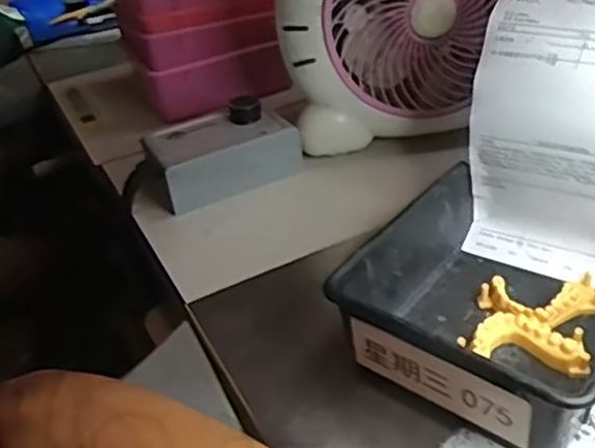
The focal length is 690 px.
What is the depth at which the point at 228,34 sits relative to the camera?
2.367 feet

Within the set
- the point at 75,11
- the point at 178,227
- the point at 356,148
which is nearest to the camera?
the point at 178,227

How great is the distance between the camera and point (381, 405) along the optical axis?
417 millimetres

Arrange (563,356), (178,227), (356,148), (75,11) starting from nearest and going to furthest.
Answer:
(563,356) < (178,227) < (356,148) < (75,11)

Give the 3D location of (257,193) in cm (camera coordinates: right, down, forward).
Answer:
(-3.7, -2.8, 64.2)

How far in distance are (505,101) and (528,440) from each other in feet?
0.732

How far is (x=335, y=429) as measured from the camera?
1.334 ft

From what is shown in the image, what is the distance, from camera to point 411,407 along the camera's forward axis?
1.365ft

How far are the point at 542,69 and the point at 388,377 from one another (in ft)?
0.728

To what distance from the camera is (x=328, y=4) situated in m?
0.600

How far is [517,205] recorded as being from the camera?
509mm

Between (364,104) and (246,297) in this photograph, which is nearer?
(246,297)

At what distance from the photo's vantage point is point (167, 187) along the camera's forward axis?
587mm

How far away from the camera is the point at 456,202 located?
19.98 inches

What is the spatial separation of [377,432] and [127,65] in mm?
664

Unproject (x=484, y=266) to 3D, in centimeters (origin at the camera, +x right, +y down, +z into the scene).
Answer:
(13.9, 3.2, 51.7)

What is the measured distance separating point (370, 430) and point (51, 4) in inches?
38.07

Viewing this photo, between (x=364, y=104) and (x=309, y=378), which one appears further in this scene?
(x=364, y=104)

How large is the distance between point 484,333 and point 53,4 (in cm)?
95.4

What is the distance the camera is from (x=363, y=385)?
1.405 feet

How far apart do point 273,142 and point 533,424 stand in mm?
352

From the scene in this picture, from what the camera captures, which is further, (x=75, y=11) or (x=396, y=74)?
(x=75, y=11)

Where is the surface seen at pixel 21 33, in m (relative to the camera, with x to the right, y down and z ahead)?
(-0.430, -0.296, 1.067)
